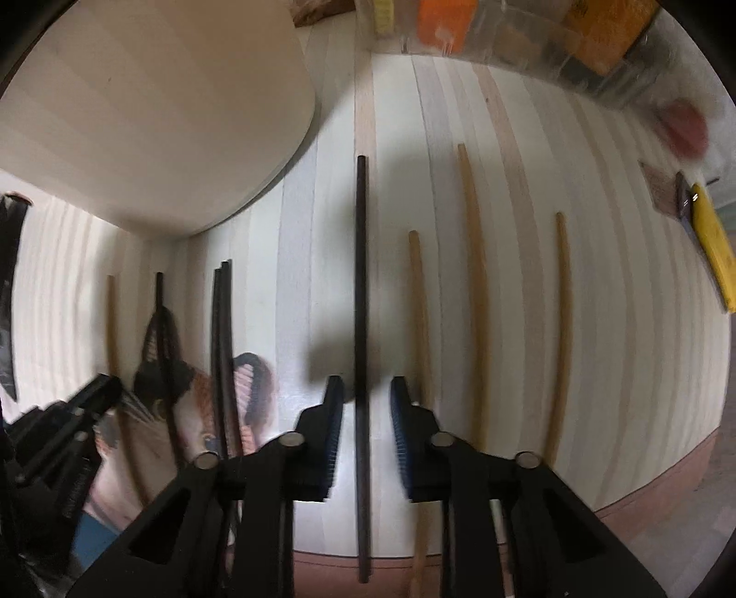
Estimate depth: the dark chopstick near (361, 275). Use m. The depth is 0.139m.
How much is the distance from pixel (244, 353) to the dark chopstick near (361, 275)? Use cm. Straight line: 7.3cm.
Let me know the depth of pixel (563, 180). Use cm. Pixel (563, 180) sits about 13.4cm away.
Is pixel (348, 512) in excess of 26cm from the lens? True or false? false
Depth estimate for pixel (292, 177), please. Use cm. Depth: 14.3cm.
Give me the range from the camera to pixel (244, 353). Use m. It's roughly 0.139m from the lens.
